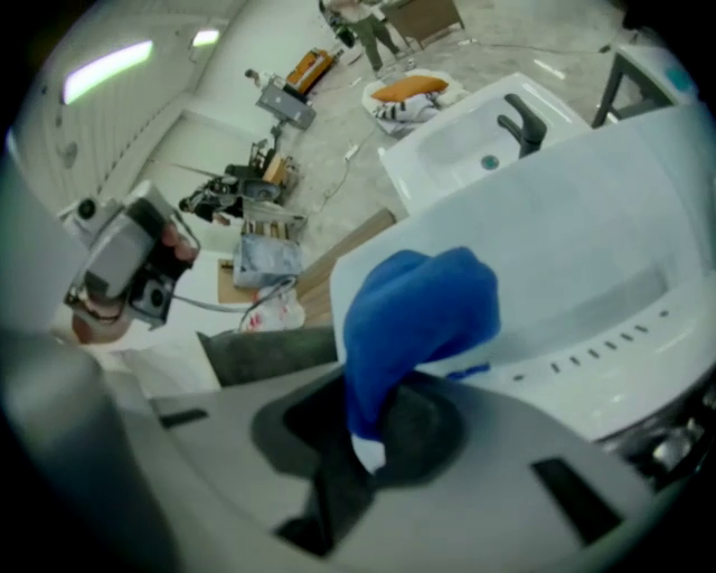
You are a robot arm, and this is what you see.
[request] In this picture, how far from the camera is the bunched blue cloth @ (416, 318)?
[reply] 0.079 m
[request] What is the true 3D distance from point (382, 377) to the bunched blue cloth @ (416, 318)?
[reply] 0.036 m
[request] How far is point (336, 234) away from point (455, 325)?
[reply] 1.804 m
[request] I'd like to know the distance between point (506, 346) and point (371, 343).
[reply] 0.123 m
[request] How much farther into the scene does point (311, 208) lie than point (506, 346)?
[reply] 1.989 m
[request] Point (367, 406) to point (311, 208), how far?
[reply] 2.382 m
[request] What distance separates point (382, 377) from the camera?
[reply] 0.080 m
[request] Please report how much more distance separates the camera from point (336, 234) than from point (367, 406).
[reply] 1.689 m
